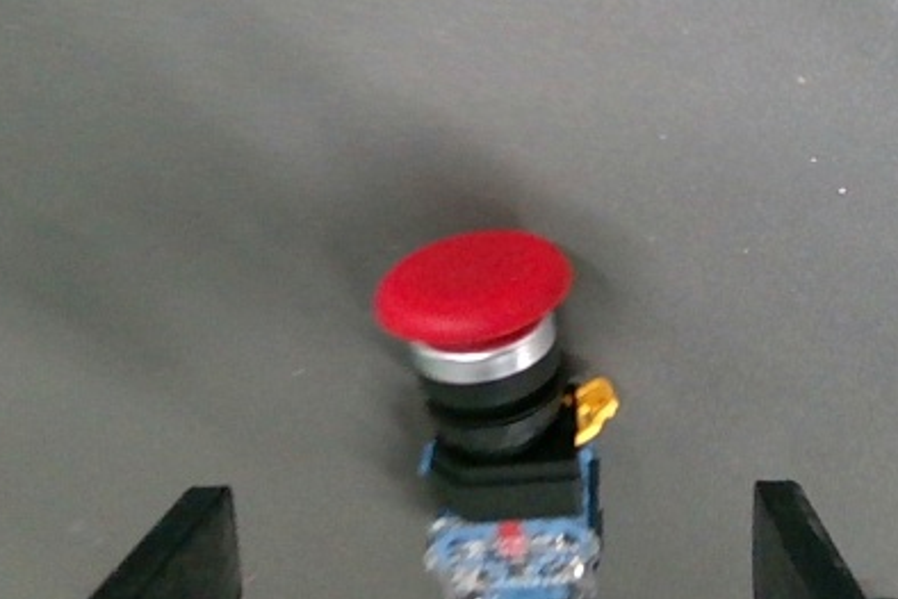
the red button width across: 0.039 m
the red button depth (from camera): 0.169 m
